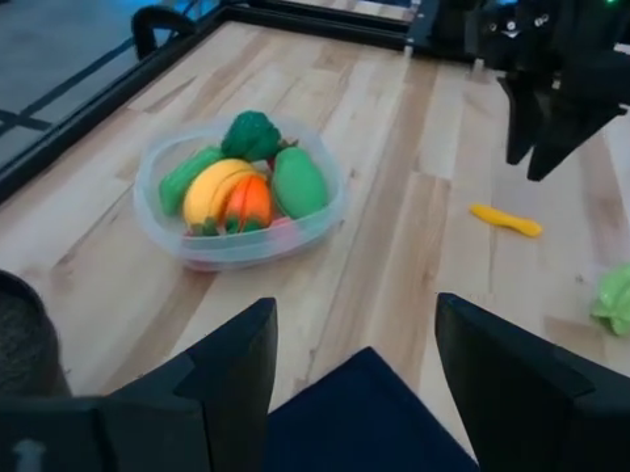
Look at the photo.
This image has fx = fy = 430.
### Under 40 cm from my fingertips to the orange carrot seen at (251, 203)? Return JSON.
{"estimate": true}

### How far does the TCP still need to travel forward to reach the level of the yellow banana seen at (219, 188)? Give it in centimetres. Return JSON.
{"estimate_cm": 27.0}

### what sideways move puts the gripper in line with the yellow banana seen at (219, 188)? Give it in centimetres. Return JSON. Count right as positive.
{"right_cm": -9.5}

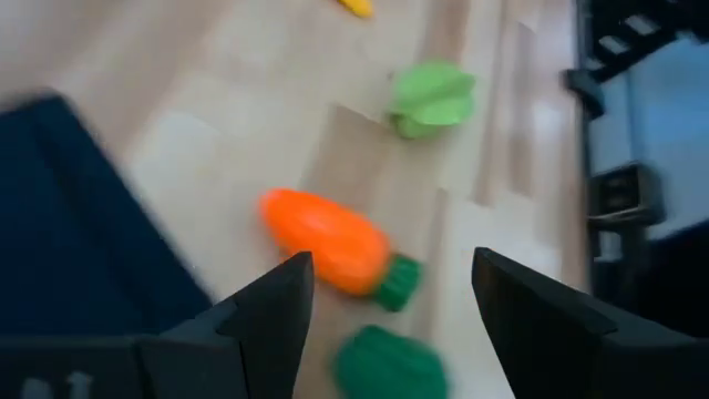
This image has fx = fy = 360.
### Under 3 cm from my fingertips to the orange carrot? Return JSON.
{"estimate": false}

